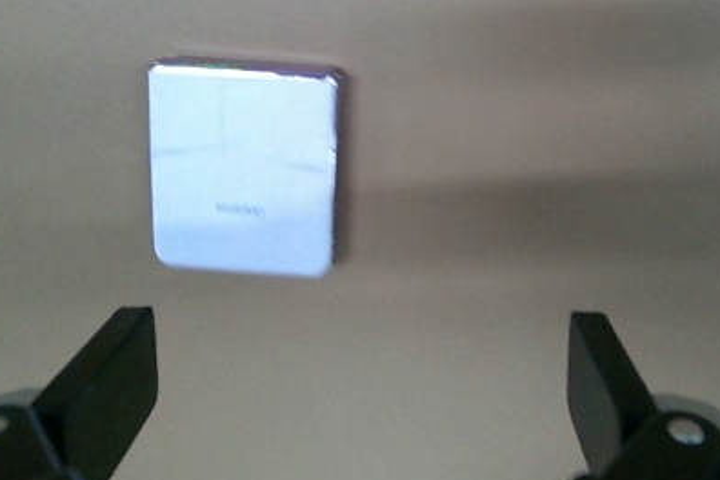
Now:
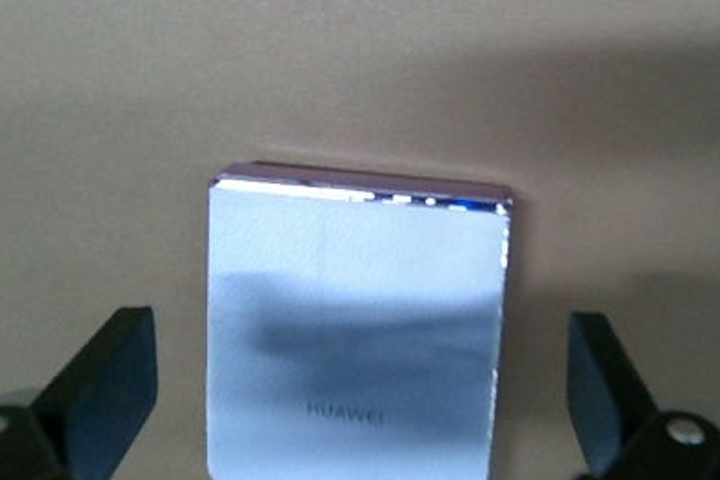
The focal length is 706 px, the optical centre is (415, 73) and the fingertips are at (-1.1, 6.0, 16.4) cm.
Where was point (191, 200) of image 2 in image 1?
[135, 83]
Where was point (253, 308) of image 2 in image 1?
[180, 147]
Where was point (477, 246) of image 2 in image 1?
[314, 100]
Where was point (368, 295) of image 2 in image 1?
[252, 136]
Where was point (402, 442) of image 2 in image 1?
[277, 227]
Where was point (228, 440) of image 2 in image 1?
[167, 231]
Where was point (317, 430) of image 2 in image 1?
[223, 221]
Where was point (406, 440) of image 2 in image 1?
[279, 225]
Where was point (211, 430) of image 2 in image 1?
[156, 228]
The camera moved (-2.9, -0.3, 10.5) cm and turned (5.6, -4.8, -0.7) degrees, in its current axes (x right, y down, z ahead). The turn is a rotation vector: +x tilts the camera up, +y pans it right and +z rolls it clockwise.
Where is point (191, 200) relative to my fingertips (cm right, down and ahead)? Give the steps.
Match in image 1: (135, 83)
Lens distortion: small
With the camera's turn undone = (135, 83) rotated by (-5.6, 4.8, 0.7) degrees = (200, 148)
Parallax in y = 148 - 200 = -52 px
Pixels from centre = 148 - 73 = 75 px
Depth = (focal length * move down - pixels from centre * move ahead) / parallax = (706 * (-0.3) - 75 * 10.5) / (-52) = (-211.8 - 787.5) / (-52) = -999.3 / (-52) = 19.2 cm
Right of the camera = (x - centre x) * depth / focal length = (191 - 415) * 19.2 / 706 = -6.1 cm
Down from the camera = (y - centre y) * depth / focal length = (200 - 73) * 19.2 / 706 = 3.5 cm
From the fingertips = (right, down, depth) - fingertips = (-6.1, 3.5, 19.2) - (-1.1, 6.0, 16.4) = (-5.0, -2.5, 2.8) cm
Would closing now pinch that exact spot? no
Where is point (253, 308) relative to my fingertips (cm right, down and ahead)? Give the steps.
Match in image 1: (180, 147)
Lens distortion: small
With the camera's turn undone = (180, 147) rotated by (-5.6, 4.8, 0.7) degrees = (240, 213)
Parallax in y = 213 - 308 = -95 px
Pixels from centre = 213 - 73 = 140 px
Depth = (focal length * move down - pixels from centre * move ahead) / parallax = (706 * (-0.3) - 140 * 10.5) / (-95) = (-211.8 - 1470) / (-95) = -1681.8 / (-95) = 17.7 cm
Right of the camera = (x - centre x) * depth / focal length = (253 - 415) * 17.7 / 706 = -4.1 cm
Down from the camera = (y - centre y) * depth / focal length = (308 - 73) * 17.7 / 706 = 5.9 cm
From the fingertips = (right, down, depth) - fingertips = (-4.1, 5.9, 17.7) - (-1.1, 6.0, 16.4) = (-3.0, -0.1, 1.3) cm
Would closing now pinch that exact spot? maybe
